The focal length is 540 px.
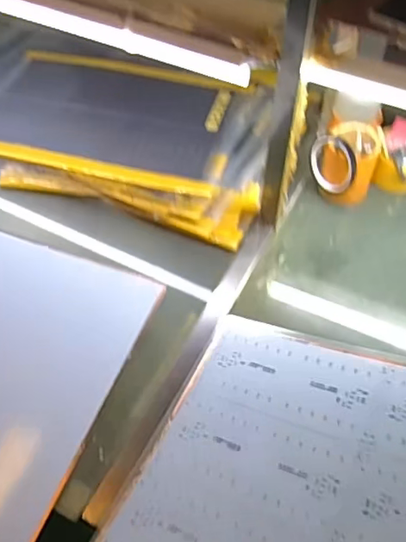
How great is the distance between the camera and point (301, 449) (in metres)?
0.595

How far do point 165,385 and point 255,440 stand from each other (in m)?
0.152

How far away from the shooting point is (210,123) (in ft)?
3.137

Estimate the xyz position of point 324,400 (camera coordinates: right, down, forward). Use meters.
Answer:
(0.137, 0.145, 0.625)

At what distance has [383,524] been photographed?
52.6 centimetres

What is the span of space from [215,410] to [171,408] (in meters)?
0.054

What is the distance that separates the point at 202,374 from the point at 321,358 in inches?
5.72

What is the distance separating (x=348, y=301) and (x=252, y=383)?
225 mm

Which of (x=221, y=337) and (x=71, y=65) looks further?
(x=71, y=65)

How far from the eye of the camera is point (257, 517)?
557mm

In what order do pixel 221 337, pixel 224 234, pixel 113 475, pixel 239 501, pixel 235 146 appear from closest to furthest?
pixel 239 501 < pixel 113 475 < pixel 221 337 < pixel 224 234 < pixel 235 146

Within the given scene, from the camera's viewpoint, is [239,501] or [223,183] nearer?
[239,501]

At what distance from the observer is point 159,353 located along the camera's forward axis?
28.59 inches

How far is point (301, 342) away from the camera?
2.250 feet

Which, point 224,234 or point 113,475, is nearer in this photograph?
point 113,475

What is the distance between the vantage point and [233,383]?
2.171 feet

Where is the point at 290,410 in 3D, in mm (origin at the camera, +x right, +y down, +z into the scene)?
(99, 158, 628)

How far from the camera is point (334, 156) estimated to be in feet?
2.663

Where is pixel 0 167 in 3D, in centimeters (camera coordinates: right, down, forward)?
(-34.4, -17.6, 89.9)

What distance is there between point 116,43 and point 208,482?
53.6 centimetres

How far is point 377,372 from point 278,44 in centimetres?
39.0

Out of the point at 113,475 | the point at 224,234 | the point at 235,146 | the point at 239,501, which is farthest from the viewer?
the point at 235,146

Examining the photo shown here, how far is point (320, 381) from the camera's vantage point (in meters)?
0.641
